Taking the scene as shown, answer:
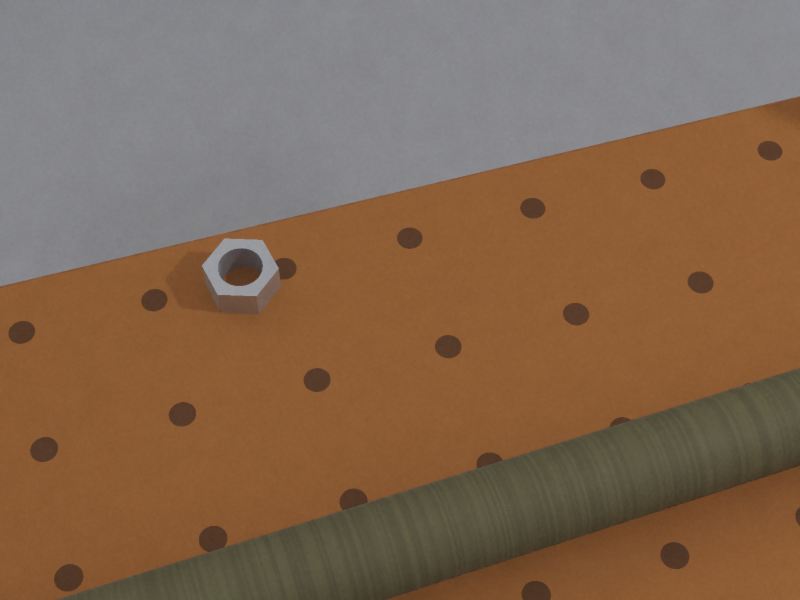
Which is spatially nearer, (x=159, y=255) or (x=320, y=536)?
(x=320, y=536)

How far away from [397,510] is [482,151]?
4.001ft

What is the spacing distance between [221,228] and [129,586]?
117.2 centimetres

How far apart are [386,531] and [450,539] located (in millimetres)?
16

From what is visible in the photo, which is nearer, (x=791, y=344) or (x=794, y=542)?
(x=794, y=542)

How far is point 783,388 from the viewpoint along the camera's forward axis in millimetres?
409

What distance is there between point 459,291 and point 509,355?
0.084ft

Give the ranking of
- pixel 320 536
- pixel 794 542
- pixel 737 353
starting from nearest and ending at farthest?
pixel 320 536 → pixel 794 542 → pixel 737 353

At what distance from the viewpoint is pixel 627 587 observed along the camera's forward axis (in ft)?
1.333

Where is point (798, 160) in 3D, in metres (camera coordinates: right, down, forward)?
(0.123, -0.043, 0.479)

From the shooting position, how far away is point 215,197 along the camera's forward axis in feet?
5.115

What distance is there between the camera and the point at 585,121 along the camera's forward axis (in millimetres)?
1610

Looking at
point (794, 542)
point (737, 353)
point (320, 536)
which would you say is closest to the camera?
point (320, 536)

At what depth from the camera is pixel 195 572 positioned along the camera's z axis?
382 mm

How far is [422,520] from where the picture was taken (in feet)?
1.275

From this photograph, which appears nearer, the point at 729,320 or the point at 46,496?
the point at 46,496

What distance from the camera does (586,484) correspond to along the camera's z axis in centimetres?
39.5

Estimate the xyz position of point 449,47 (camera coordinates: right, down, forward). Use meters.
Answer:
(0.053, -0.271, 1.662)

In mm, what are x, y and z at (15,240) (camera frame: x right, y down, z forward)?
(-380, -59, 1532)

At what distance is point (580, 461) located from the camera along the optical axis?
0.397m

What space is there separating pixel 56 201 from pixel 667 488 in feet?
4.060

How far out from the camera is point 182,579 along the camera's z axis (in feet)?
1.250

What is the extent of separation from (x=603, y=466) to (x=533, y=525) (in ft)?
0.078
